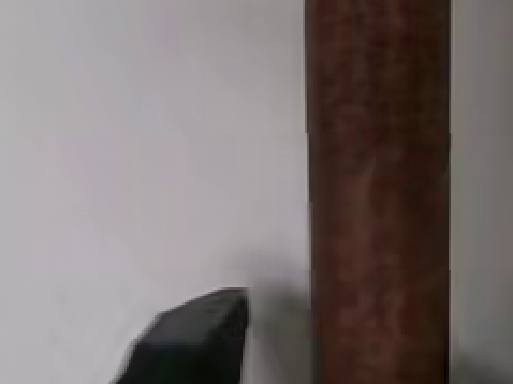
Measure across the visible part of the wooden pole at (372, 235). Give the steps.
Physical size: about 1.3 cm
Endpoints: (312, 235), (447, 235)
Size in the image = 447 - 312 = 135 px
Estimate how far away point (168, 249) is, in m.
0.120
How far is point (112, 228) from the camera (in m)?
0.121
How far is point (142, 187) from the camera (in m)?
0.121
